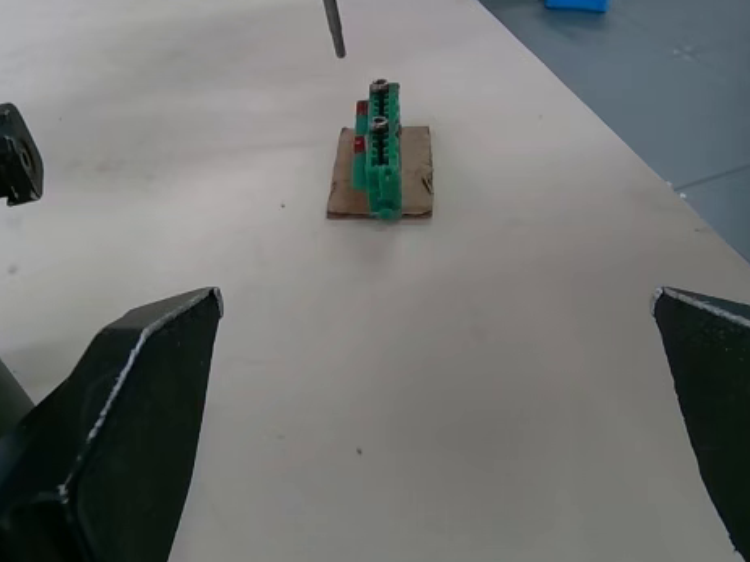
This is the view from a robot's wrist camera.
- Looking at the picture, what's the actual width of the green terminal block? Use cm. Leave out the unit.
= 1.3
